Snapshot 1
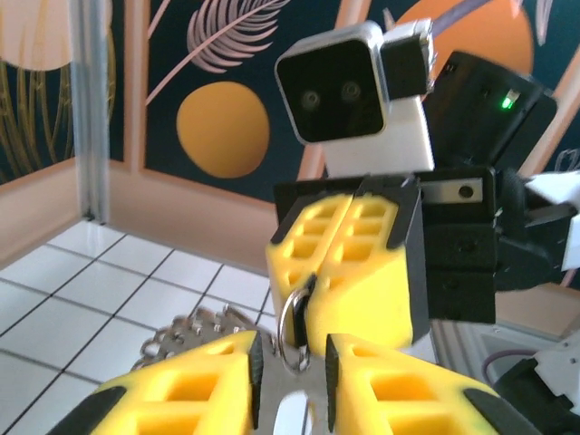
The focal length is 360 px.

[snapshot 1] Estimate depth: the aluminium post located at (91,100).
Approx. 25.9 inches.

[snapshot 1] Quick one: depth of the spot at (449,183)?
Approx. 6.2 inches.

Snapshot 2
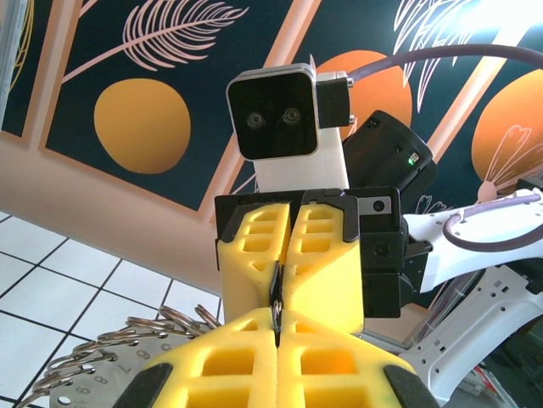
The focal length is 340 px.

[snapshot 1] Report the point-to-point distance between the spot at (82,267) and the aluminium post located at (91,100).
Approx. 12.2 inches.

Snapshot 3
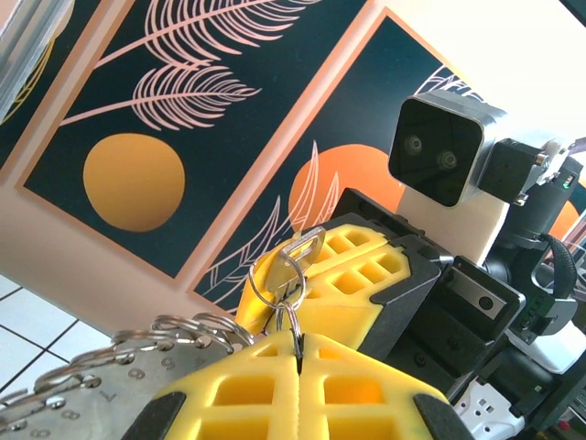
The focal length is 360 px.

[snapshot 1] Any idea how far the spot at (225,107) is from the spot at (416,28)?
Approx. 21.3 inches.

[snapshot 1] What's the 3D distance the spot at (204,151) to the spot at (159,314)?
Approx. 12.3 inches.

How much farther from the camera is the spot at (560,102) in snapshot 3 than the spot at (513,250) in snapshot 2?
13.7 inches.

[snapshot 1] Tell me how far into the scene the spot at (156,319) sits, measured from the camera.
Approx. 20.9 inches.

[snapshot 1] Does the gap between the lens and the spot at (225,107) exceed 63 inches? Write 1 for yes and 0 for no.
0

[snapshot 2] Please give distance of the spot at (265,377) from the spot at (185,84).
Approx. 24.1 inches.

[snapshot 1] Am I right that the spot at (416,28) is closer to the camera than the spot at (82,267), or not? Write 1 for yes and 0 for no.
1

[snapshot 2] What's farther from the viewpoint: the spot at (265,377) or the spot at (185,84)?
The spot at (185,84).

